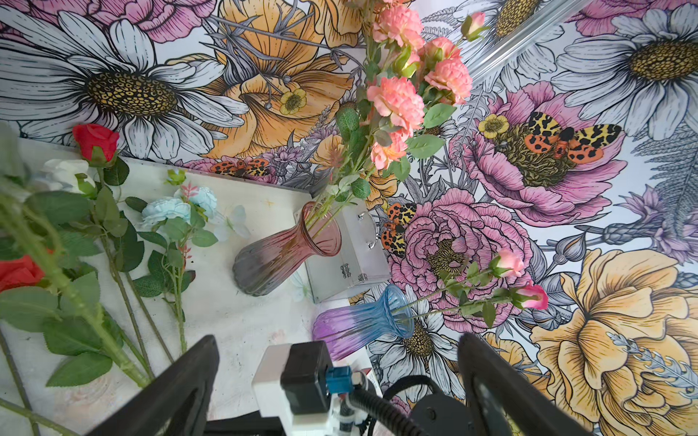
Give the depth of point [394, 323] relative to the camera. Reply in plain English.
The depth of point [394, 323] is 46.3 centimeters.

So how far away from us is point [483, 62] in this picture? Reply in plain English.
From where the picture was taken, point [483, 62] is about 62.1 centimeters away.

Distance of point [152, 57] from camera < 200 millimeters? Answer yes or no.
No.

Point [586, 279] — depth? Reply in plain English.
Point [586, 279] sits 52.1 centimeters from the camera.

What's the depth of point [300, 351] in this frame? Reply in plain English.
The depth of point [300, 351] is 17.2 centimeters.

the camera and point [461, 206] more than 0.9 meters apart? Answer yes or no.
No.

